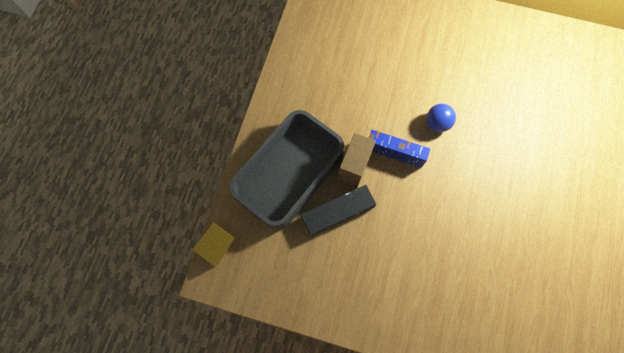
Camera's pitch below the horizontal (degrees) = 73
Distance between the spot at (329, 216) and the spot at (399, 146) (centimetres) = 19.0
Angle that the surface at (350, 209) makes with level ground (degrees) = 0
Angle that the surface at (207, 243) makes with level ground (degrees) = 0
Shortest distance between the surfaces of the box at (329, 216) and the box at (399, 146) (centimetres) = 7.7
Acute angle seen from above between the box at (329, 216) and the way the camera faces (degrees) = 67
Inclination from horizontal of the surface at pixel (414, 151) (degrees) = 1
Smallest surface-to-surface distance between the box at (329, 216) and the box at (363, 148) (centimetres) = 0.5
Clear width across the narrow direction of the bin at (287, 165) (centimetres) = 11.4
